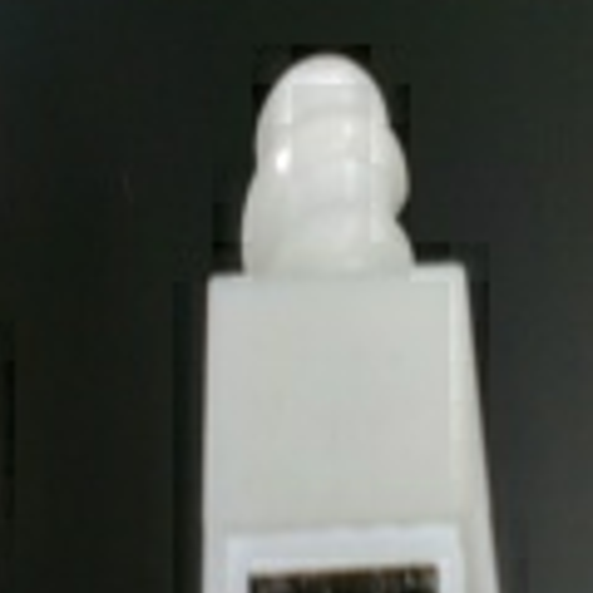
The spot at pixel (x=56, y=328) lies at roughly 0.190 m from the camera.
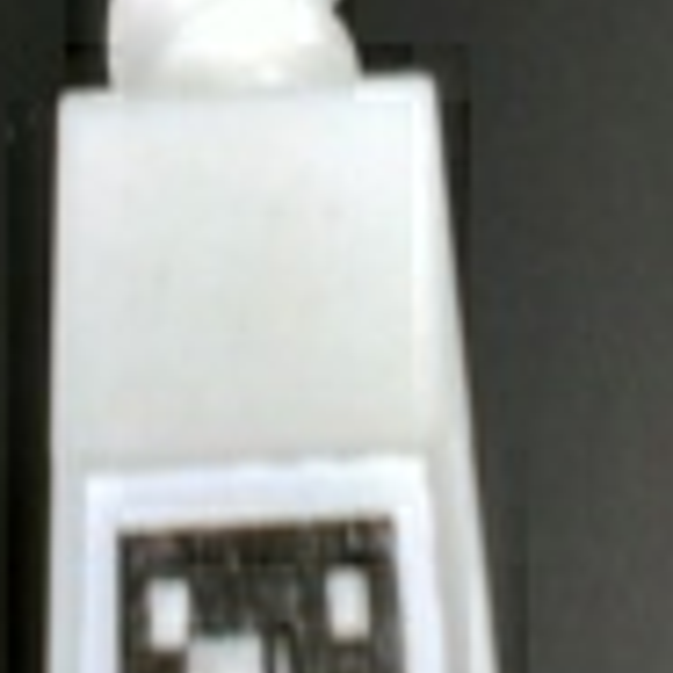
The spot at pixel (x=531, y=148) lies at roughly 0.132 m from the camera.
